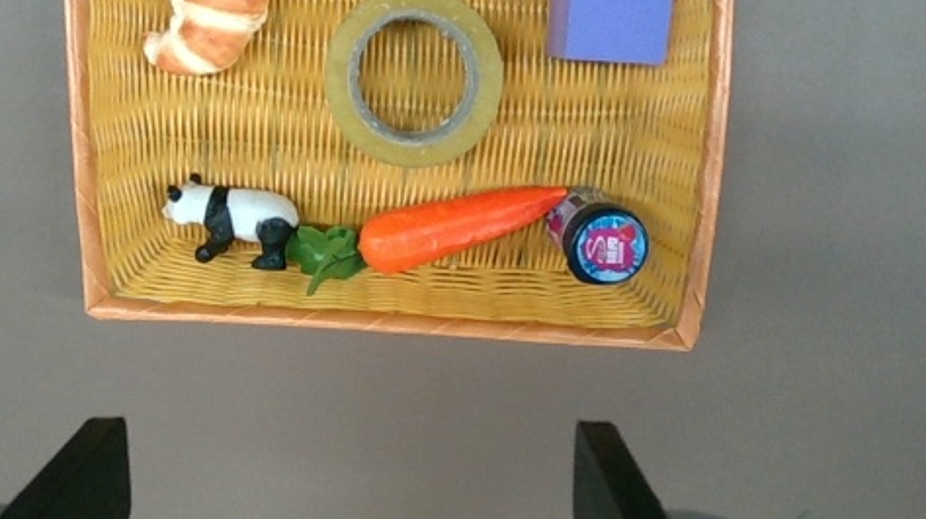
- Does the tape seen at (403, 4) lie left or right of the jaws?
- Right, judging by the image.
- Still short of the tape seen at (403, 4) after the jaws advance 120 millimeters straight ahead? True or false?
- True.
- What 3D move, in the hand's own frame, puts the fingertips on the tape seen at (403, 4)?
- Go 12 millimeters right, 142 millimeters up and 307 millimeters forward.
